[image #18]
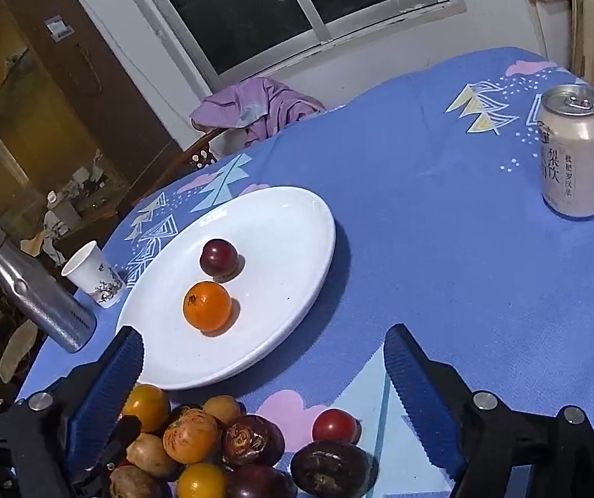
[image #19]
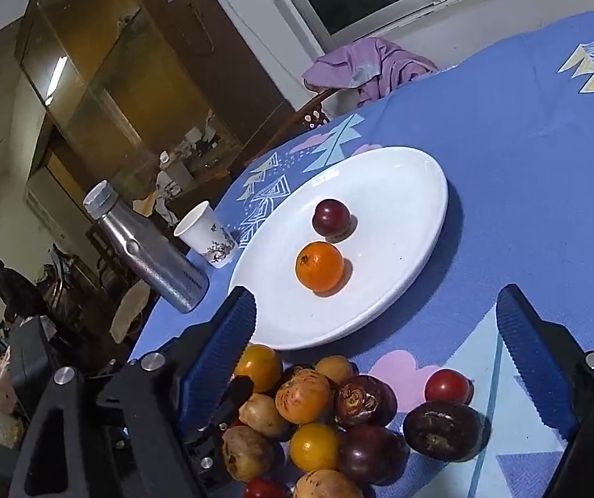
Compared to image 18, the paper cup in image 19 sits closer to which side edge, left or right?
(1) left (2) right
2
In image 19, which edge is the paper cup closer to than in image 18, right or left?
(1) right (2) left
1
